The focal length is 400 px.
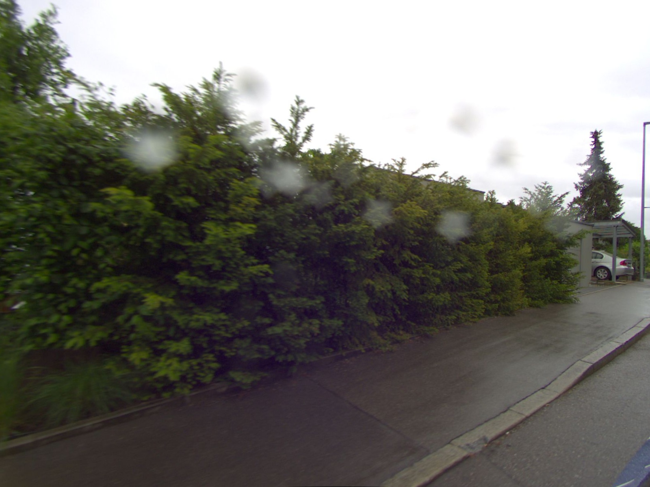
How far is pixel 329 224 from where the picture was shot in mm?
4657

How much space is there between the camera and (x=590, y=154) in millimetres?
23934

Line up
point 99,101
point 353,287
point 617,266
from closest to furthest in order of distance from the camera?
point 99,101 < point 353,287 < point 617,266

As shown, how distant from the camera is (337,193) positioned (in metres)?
4.36

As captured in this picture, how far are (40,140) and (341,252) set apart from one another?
9.46ft

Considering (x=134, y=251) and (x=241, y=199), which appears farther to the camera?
(x=241, y=199)

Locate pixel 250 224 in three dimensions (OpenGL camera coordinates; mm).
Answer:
(-701, 176, -3838)

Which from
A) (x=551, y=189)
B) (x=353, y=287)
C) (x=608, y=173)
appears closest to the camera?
(x=353, y=287)

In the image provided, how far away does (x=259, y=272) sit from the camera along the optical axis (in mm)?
3959

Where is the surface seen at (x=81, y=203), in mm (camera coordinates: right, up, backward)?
(-1886, 295, -3184)

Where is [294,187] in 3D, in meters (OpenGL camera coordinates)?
(-0.34, 0.61, -4.55)

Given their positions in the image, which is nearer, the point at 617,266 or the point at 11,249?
the point at 11,249

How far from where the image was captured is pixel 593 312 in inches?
325

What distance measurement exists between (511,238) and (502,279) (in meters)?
1.11

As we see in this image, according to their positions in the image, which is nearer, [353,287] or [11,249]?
[11,249]

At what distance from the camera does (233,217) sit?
364cm

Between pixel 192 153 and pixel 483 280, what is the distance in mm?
5755

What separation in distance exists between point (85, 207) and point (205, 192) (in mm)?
964

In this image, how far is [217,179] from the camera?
388 cm

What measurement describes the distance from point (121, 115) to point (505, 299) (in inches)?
276

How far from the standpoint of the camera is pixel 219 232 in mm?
3183

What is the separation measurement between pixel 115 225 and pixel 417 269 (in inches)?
141

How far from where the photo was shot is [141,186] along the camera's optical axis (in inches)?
137
